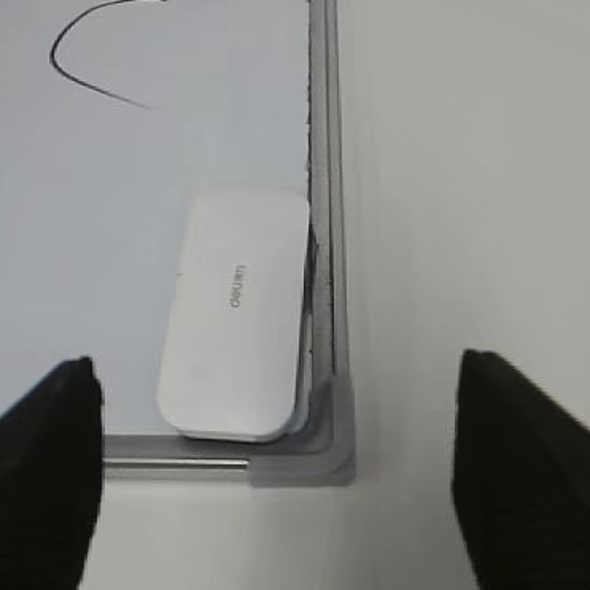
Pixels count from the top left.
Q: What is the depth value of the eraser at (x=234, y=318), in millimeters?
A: Around 346 millimeters.
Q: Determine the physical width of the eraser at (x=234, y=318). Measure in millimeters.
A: Around 59 millimeters.
